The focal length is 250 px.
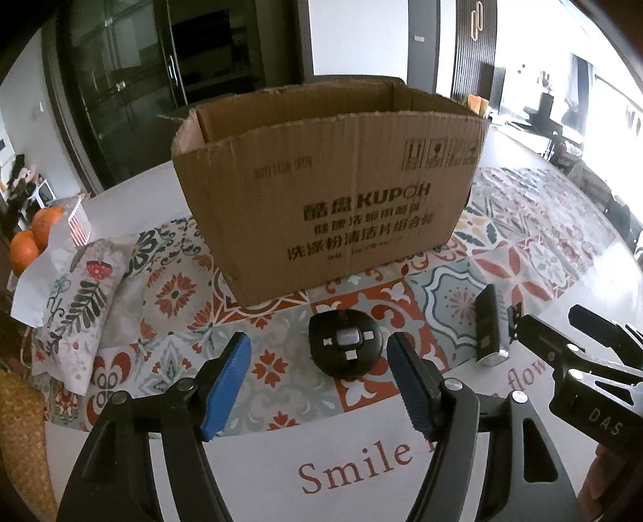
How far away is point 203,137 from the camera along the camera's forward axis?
0.673 feet

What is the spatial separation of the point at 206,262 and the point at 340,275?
15.1cm

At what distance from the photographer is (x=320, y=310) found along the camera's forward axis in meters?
0.215

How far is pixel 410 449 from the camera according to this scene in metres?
0.136

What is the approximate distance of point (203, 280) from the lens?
24.3 cm

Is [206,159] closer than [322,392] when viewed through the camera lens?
Yes

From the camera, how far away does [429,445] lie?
0.444ft

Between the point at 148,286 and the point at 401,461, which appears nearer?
the point at 401,461

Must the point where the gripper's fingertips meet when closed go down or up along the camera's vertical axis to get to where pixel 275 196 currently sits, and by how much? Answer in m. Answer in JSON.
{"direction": "up", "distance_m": 0.080}

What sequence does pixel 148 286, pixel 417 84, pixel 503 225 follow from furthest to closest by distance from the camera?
pixel 417 84, pixel 503 225, pixel 148 286

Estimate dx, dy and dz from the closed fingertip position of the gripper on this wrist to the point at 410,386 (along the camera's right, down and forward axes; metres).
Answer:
(0.036, 0.009, -0.047)

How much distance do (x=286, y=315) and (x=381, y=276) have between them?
0.097m

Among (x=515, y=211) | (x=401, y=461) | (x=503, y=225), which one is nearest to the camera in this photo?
(x=401, y=461)

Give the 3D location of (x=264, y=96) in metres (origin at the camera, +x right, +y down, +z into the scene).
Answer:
(-0.055, -0.178, 0.198)

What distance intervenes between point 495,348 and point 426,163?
15.1cm

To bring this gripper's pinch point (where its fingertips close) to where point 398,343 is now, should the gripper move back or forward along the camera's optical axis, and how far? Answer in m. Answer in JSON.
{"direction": "back", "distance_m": 0.027}

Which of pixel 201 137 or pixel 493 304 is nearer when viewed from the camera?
pixel 493 304

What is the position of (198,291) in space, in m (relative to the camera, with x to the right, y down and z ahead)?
(-0.124, 0.019, 0.235)

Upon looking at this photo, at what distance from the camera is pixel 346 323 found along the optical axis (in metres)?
0.178

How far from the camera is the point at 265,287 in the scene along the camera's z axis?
204mm

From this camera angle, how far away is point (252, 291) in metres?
0.201

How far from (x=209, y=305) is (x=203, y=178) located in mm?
144

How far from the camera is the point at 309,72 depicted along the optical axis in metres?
1.003

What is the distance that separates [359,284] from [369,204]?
0.085 metres

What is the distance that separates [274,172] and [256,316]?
132 millimetres

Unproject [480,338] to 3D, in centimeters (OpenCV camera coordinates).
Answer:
(14.0, 5.6, 17.6)

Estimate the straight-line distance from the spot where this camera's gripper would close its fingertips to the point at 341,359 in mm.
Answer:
44
